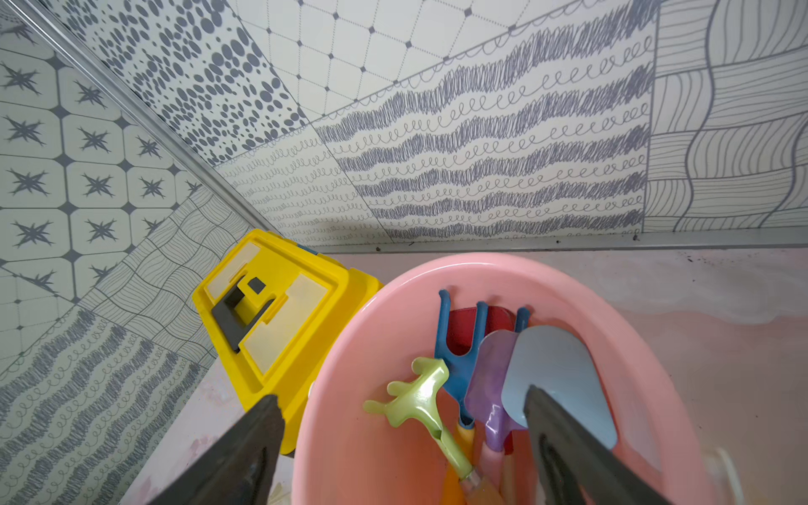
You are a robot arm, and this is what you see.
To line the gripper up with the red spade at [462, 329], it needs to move 5 centimeters to the right.
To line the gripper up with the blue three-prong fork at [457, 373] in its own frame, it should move 5 centimeters to the right and 11 centimeters down.
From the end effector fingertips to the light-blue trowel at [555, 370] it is 14 centimeters.
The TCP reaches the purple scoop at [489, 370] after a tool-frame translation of 7 centimeters to the right, 8 centimeters down and 9 centimeters forward.
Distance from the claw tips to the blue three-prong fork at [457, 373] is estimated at 16 centimeters.
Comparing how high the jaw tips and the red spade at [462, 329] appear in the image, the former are lower.
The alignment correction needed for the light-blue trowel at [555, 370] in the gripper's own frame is 10 centimeters to the right and 6 centimeters down.
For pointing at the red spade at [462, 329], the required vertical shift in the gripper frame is down.
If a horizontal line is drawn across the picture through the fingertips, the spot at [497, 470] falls below it.
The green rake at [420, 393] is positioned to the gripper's right.
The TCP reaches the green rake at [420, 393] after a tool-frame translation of 2 centimeters to the right, 12 centimeters down and 10 centimeters forward.
